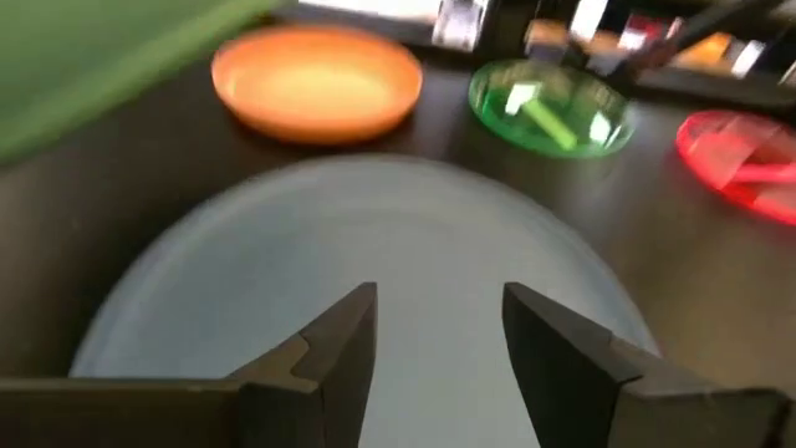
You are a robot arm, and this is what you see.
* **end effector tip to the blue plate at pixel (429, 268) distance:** 13.3 centimetres
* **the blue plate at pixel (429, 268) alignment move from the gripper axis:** right: 0.6 centimetres / down: 5.0 centimetres
